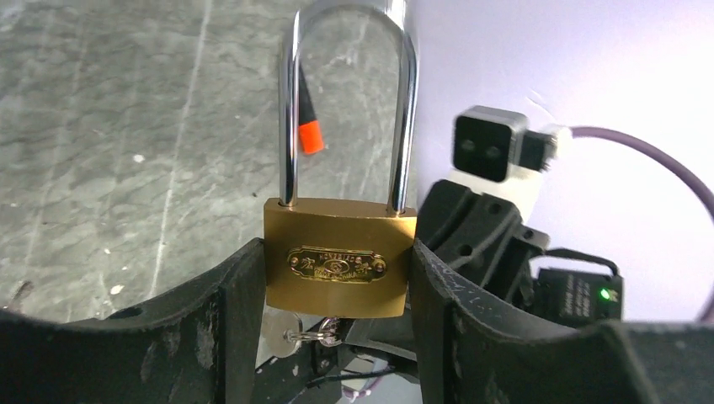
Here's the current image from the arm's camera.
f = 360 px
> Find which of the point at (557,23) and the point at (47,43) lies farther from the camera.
point at (557,23)
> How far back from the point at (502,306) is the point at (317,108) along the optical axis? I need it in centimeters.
34.2
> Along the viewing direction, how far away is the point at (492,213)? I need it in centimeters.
20.7
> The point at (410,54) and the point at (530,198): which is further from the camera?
point at (530,198)
